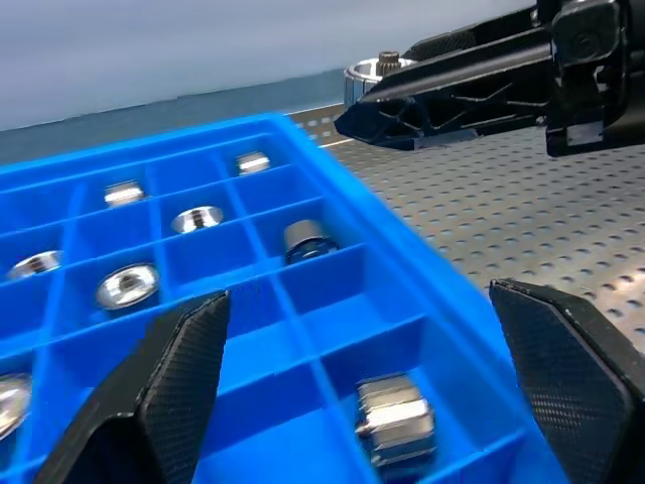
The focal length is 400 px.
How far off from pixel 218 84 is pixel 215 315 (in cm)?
54.4

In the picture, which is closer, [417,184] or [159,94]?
[417,184]

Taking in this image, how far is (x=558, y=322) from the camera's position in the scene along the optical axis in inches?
2.98

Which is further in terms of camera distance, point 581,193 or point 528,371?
point 581,193

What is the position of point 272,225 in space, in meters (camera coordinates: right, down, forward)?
(-0.030, -0.010, 0.230)

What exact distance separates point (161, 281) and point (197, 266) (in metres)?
0.034

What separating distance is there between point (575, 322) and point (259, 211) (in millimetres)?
218

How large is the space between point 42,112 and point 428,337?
54.7cm

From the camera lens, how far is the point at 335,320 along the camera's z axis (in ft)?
0.665

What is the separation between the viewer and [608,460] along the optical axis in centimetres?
6.4

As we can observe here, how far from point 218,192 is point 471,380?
0.612 feet

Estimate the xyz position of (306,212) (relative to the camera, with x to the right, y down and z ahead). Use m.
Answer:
(-0.010, -0.018, 0.236)

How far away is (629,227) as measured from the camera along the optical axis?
27.4 centimetres

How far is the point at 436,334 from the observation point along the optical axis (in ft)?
0.507

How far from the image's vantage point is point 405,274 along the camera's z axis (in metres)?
0.168

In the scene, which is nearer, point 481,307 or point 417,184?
point 481,307

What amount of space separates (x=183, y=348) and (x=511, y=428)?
10.6 cm

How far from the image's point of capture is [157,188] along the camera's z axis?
281 millimetres

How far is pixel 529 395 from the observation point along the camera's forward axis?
0.086 m

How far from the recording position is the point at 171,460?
6.8 cm

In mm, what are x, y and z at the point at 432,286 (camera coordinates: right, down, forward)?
(41, 17, 151)

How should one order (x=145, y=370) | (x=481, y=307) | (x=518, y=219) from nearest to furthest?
(x=145, y=370), (x=481, y=307), (x=518, y=219)

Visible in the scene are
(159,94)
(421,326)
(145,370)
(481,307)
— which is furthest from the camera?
(159,94)
